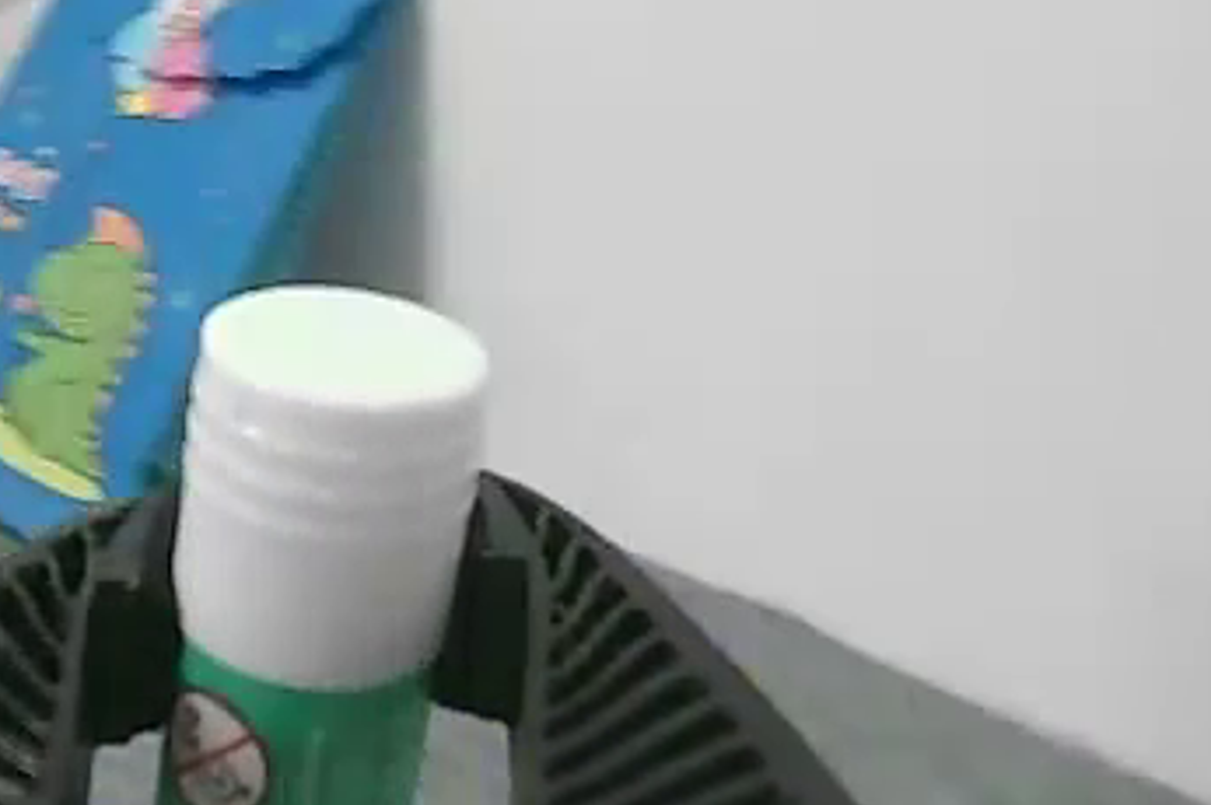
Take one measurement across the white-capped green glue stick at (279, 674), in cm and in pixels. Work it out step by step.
Real size ~ 1.9 cm
Edges: (180, 666), (427, 687)
Size in the image = sqrt((427 - 180)**2 + (687 - 666)**2) = 248 px
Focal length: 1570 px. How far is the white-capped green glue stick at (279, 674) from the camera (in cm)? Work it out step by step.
Distance from the camera = focal length * real size / size in the image = 1570 * 1.9 / 248 = 12.0 cm
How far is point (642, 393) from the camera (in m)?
0.608
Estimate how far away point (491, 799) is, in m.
0.471
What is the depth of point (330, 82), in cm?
61.1
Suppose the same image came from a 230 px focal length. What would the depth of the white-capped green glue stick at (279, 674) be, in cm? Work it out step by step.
Distance from the camera = focal length * real size / size in the image = 230 * 1.9 / 248 = 1.8 cm
